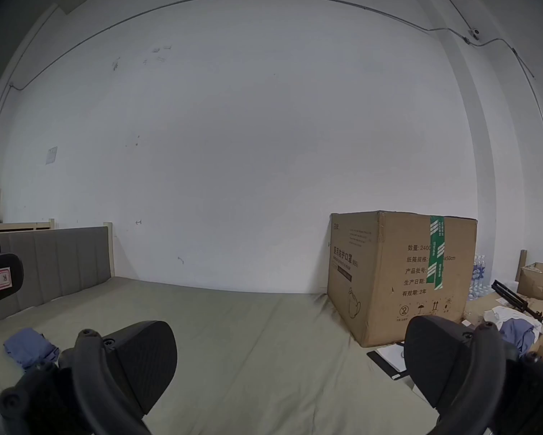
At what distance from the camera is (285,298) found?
110.9 centimetres

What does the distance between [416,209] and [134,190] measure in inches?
77.81

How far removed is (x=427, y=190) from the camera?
1.209m

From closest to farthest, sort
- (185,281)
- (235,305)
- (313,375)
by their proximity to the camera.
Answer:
(313,375)
(235,305)
(185,281)

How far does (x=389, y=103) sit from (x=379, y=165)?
0.541 metres

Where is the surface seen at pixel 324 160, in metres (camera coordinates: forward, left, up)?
(1.217, -0.326, 0.357)

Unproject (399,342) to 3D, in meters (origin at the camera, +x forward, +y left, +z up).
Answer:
(0.560, -0.467, -0.463)

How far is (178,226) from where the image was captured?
1.214 m

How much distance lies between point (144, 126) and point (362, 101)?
157.8 centimetres

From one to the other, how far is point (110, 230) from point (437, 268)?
6.179 feet

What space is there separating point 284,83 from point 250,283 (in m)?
1.341

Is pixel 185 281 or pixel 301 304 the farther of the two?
pixel 185 281

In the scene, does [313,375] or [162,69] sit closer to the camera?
[313,375]

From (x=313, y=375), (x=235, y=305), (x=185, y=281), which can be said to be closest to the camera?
(x=313, y=375)

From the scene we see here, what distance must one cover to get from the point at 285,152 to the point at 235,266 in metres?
0.757

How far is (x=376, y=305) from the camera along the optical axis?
1.939 ft

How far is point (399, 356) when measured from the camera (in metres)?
0.480

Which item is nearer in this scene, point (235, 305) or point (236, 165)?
point (235, 305)

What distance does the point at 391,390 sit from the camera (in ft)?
1.144

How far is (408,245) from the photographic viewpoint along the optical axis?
58.6 cm

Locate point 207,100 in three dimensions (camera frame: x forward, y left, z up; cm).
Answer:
(122.3, 45.2, 79.6)

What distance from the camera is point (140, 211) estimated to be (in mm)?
1213

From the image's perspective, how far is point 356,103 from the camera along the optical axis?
1.219 metres
